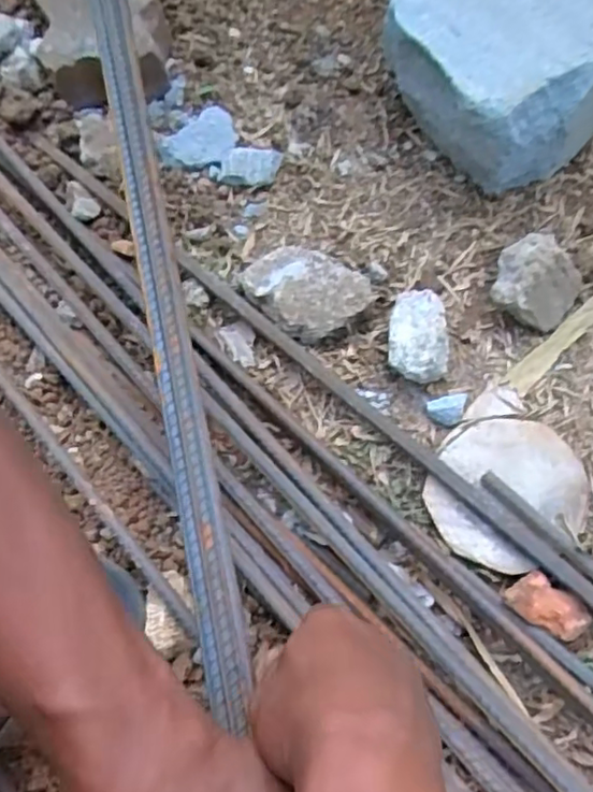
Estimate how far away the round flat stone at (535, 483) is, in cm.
47.8
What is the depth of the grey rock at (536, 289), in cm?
53.5
